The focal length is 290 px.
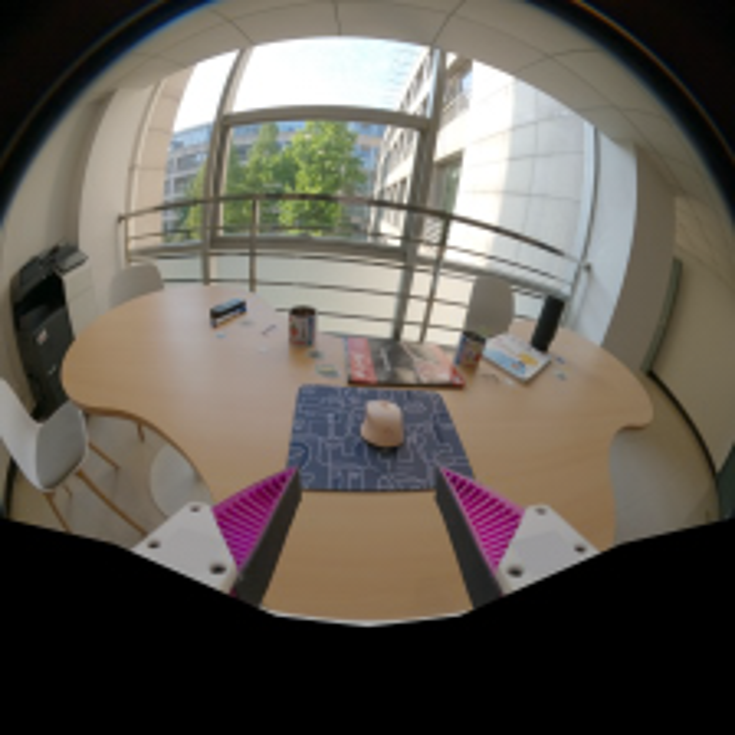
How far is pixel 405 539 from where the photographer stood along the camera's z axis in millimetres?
332

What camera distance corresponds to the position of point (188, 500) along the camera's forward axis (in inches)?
38.84

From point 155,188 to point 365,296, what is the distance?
210.2 cm

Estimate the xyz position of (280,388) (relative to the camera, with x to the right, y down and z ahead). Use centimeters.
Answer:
(-17.9, 4.6, 56.8)

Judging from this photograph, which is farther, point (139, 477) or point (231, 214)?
point (231, 214)

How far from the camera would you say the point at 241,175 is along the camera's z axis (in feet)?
5.103

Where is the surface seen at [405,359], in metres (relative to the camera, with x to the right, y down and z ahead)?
(0.094, -0.018, 0.723)

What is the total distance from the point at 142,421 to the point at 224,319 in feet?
1.455

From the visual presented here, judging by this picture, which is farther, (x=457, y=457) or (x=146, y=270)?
(x=146, y=270)

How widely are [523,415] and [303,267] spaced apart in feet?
5.796

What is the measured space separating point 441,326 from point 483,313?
507mm

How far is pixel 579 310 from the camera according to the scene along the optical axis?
6.484 feet

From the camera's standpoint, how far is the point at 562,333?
3.881ft

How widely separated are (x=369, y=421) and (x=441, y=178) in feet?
6.512

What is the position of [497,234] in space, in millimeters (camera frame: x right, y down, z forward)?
(974, -997, 1848)

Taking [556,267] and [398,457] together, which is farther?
[556,267]

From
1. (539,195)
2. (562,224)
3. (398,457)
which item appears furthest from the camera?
(539,195)

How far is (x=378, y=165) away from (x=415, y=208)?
1.314 feet

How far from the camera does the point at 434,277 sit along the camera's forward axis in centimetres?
192.2

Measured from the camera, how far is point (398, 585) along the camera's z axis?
272mm

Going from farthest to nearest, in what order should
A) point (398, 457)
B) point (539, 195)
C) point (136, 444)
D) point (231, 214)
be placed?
point (539, 195) > point (231, 214) > point (136, 444) > point (398, 457)

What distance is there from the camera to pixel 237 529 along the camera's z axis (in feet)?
0.290

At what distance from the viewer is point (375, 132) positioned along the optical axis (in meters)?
1.456
